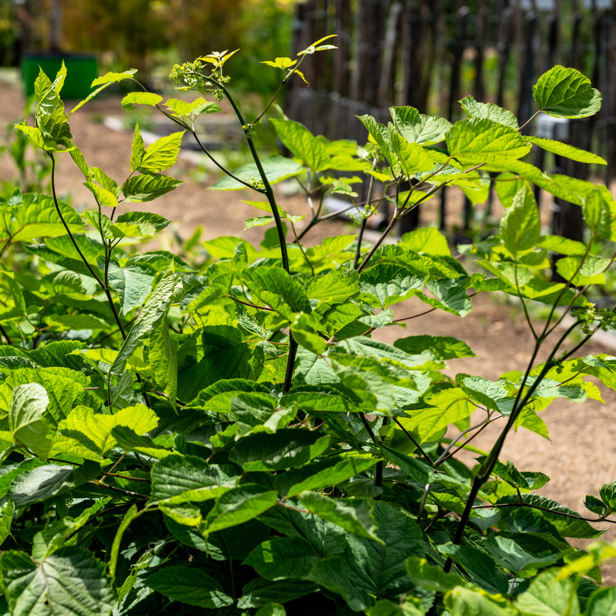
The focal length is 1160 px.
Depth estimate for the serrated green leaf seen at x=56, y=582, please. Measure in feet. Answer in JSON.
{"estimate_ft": 4.0}
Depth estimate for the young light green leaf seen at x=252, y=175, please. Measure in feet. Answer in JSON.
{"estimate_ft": 5.4}
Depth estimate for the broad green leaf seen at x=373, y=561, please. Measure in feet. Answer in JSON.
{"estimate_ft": 4.2}
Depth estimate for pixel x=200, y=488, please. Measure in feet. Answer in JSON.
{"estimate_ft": 4.0}
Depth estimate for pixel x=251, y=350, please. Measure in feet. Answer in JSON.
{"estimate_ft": 4.6}
